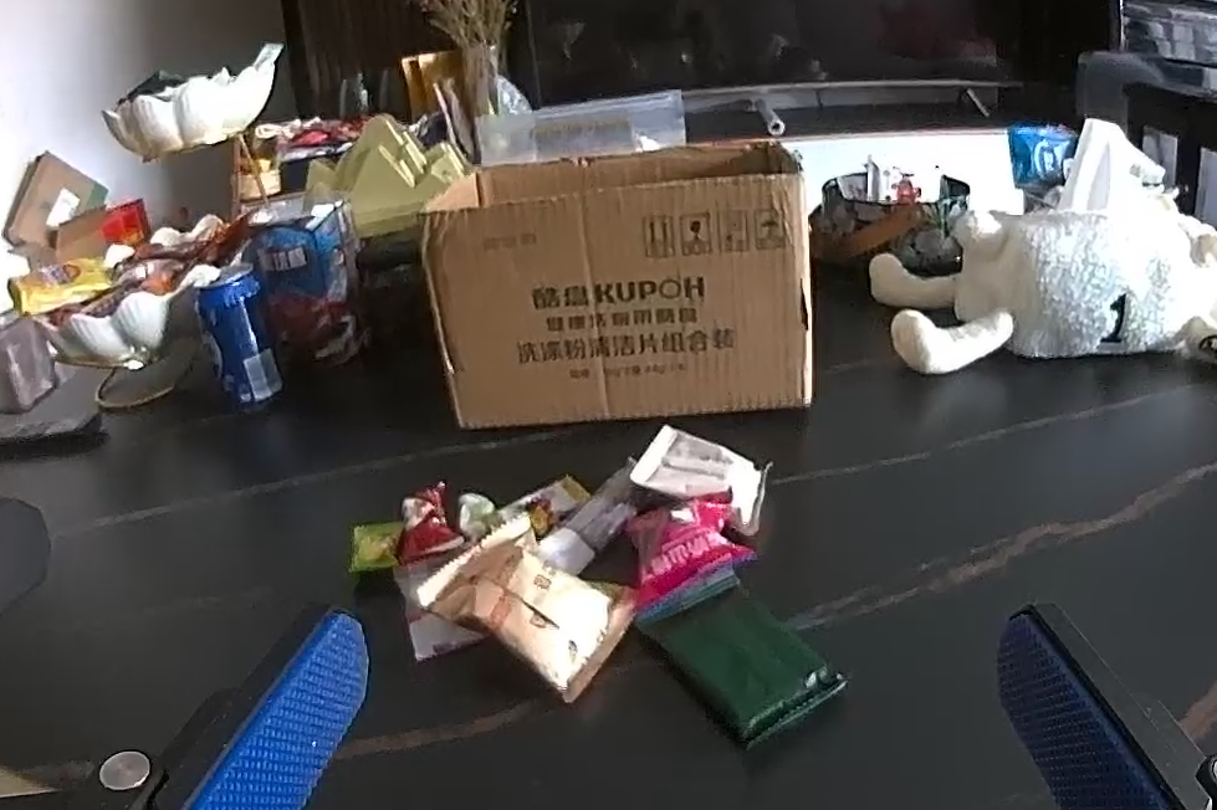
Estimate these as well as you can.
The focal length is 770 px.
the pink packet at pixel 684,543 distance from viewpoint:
33.9 centimeters
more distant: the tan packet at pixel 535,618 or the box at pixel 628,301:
the box
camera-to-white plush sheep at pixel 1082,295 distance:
49.3 centimeters
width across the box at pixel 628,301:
23.2 centimeters
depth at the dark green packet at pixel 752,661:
29.7 centimeters
